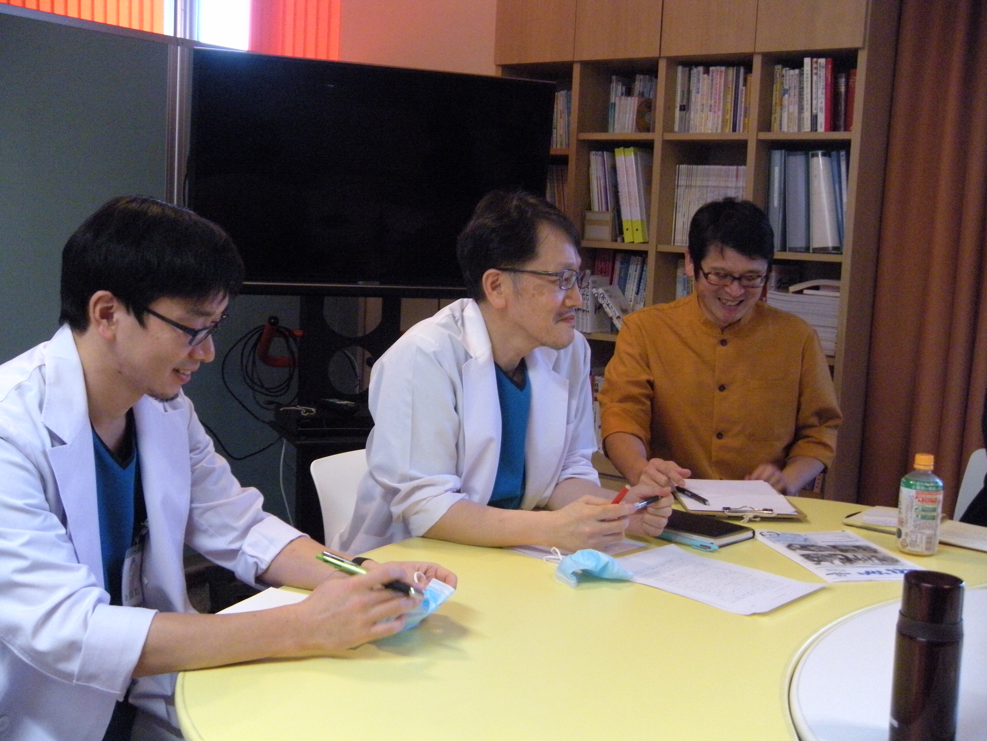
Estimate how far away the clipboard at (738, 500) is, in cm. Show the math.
Edge pixels: (677, 498), (787, 500)
Actual span ≈ 21.6 cm
Span in pixels = √((787 − 677)² + (500 − 498)²) = 110 px
Focal length ≈ 1250 px
Depth = focal length × actual span ÷ span in pixels = 1250 × 21.6 ÷ 110 = 245.5 cm
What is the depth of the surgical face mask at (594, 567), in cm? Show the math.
Edge pixels: (557, 578), (624, 569)
Actual span ≈ 10.3 cm
Span in pixels = √((624 − 557)² + (578 − 569)²) = 68 px
Depth = focal length × actual span ÷ span in pixels = 1250 × 10.3 ÷ 68 = 189.3 cm
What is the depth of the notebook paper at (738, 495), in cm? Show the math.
Edge pixels: (678, 499), (792, 505)
Actual span ≈ 22.4 cm
Span in pixels = √((792 − 678)² + (505 − 499)²) = 114 px
Depth = focal length × actual span ÷ span in pixels = 1250 × 22.4 ÷ 114 = 245.6 cm
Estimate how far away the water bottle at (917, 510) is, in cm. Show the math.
Edge pixels: (925, 453), (916, 553)
Actual span ≈ 17.1 cm
Span in pixels = √((925 − 916)² + (553 − 453)²) = 100 px
Depth = focal length × actual span ÷ span in pixels = 1250 × 17.1 ÷ 100 = 213.8 cm
